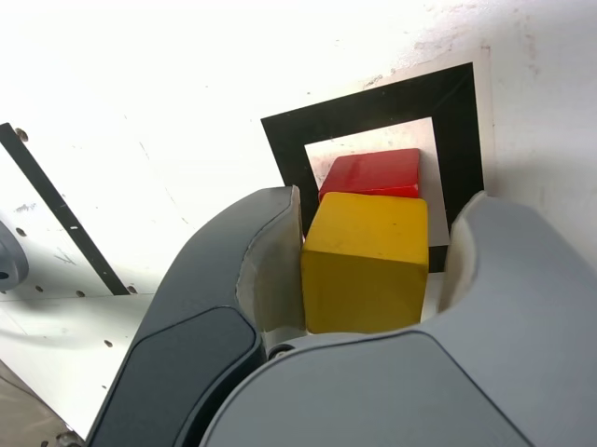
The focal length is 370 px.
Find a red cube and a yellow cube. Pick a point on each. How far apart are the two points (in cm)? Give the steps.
Red cube: at (374, 171), depth ≈ 15.7 cm
Yellow cube: at (364, 264), depth ≈ 11.4 cm
Gap across the image ≈ 3.8 cm
Depth gap = 15.7 - 11.4 = 4.3 cm
Straight-line distance = √(gap across the image² + depth gap²) = √(3.8² + 4.3²) = 5.7 cm
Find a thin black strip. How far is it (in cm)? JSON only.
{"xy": [57, 210], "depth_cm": 26.8}
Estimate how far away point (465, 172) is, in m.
0.17
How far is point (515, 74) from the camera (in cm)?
14.2
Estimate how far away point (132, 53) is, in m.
0.18
